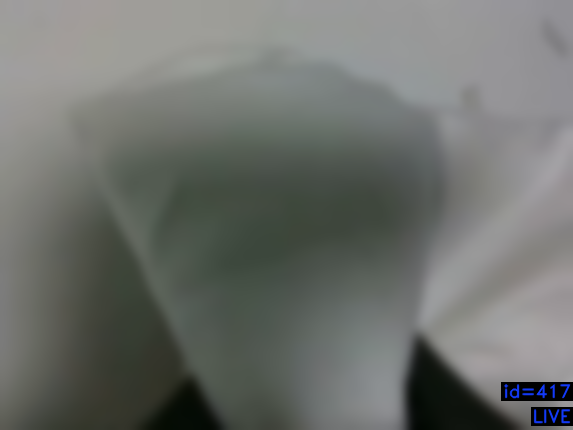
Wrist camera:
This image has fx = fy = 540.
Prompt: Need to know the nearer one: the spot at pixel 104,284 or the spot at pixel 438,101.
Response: The spot at pixel 104,284.

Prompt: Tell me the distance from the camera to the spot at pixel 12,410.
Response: 11.3 cm.

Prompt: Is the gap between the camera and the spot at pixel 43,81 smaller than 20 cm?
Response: Yes.

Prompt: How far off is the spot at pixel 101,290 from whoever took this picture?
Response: 12.2 cm.

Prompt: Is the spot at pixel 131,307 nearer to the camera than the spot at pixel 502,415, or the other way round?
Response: The spot at pixel 502,415.

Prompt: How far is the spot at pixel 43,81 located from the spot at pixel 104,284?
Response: 4.5 cm.

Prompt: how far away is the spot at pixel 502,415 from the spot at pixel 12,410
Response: 9.5 cm.

